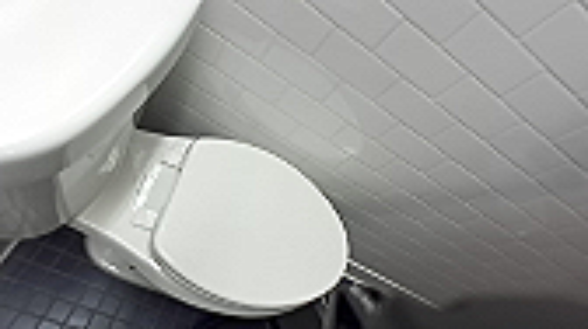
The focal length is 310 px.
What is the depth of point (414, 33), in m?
0.506
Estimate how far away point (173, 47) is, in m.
0.304
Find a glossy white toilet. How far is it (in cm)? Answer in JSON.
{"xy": [208, 225], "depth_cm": 60.4}
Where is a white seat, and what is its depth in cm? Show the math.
Position in the image: (250, 243)
Edge pixels: (174, 196), (340, 270)
Size in the image = √((340 − 174)² + (270 − 196)²) = 182 px
Physical size ≈ 39.7 cm
Distance = focal length × physical size ÷ size in the image = 310 × 39.7 ÷ 182 = 67.6 cm
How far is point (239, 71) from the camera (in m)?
0.643
